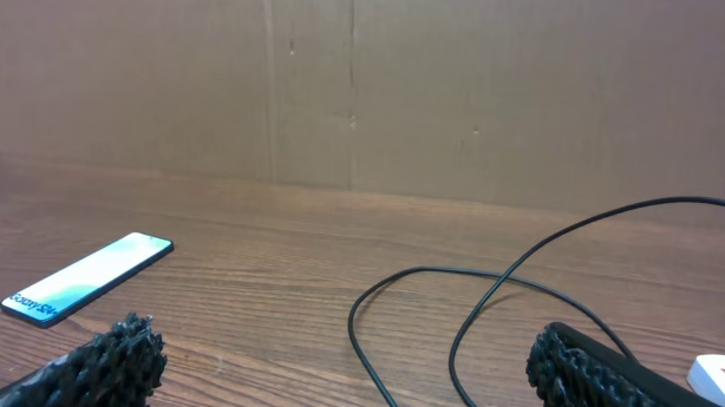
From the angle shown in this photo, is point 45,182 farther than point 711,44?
Yes

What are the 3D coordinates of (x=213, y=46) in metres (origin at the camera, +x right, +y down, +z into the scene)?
(-0.239, -0.252, 0.603)

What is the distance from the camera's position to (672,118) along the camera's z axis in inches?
19.08

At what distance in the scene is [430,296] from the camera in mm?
394

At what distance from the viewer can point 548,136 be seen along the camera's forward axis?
1.735 feet

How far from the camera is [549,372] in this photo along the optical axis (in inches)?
3.67

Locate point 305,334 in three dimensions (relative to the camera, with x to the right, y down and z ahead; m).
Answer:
(-0.052, 0.119, 0.348)

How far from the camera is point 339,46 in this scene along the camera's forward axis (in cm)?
55.4

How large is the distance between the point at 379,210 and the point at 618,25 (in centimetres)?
37.9

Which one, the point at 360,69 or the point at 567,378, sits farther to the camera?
the point at 360,69

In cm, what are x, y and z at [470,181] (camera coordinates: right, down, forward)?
(16.3, -3.4, 58.1)

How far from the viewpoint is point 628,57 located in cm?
47.1

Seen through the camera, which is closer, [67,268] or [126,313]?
[126,313]

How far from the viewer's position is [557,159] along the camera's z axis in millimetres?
537

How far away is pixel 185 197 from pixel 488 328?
50.4 cm

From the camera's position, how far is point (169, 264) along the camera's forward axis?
45.1 centimetres

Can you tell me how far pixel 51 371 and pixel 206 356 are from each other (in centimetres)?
29.1

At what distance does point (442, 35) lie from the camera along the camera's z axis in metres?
0.51

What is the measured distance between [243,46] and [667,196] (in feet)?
2.12

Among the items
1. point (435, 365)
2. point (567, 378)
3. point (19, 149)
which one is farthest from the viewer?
point (19, 149)

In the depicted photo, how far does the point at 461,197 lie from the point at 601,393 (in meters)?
0.53

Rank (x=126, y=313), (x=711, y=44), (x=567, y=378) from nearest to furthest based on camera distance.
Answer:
(x=567, y=378) → (x=126, y=313) → (x=711, y=44)

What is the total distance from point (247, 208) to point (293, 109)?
173 mm
